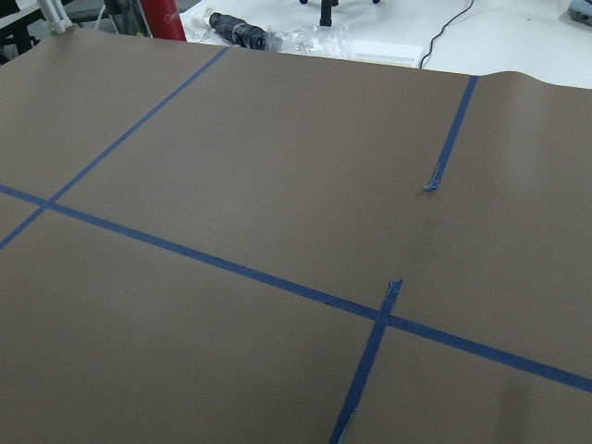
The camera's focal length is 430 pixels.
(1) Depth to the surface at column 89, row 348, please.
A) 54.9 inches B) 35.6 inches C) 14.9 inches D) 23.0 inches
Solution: C)
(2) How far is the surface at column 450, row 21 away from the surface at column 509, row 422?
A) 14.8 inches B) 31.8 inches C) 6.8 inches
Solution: B)
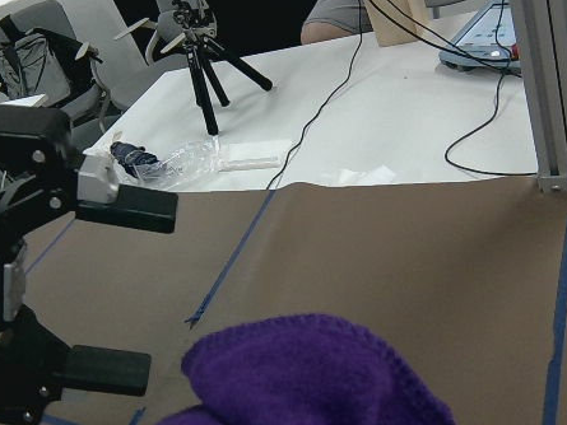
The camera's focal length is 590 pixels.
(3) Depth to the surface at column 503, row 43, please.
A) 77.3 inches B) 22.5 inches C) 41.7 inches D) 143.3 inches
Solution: C)
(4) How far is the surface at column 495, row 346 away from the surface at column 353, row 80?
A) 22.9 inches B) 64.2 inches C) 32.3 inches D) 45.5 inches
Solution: C)
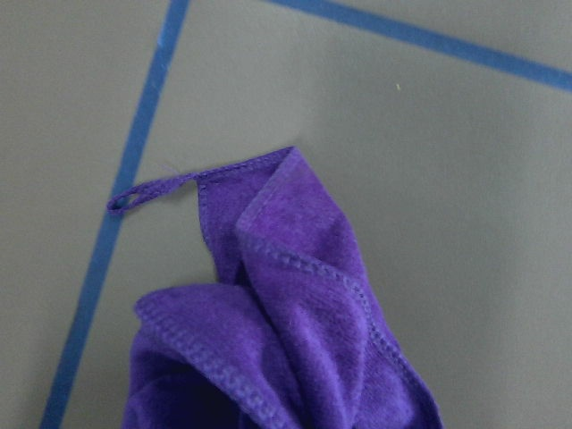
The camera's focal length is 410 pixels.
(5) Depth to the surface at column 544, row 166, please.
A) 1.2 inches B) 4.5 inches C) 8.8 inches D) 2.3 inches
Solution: C)
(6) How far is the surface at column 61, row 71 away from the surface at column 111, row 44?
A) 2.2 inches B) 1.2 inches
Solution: B)
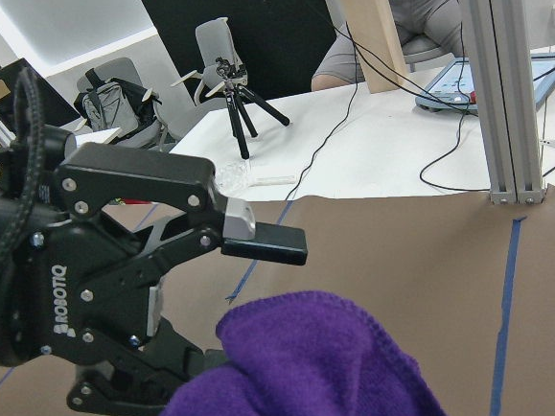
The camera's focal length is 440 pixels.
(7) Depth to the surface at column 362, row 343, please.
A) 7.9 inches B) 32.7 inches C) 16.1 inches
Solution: A)
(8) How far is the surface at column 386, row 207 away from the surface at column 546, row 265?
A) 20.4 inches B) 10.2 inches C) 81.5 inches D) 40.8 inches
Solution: B)
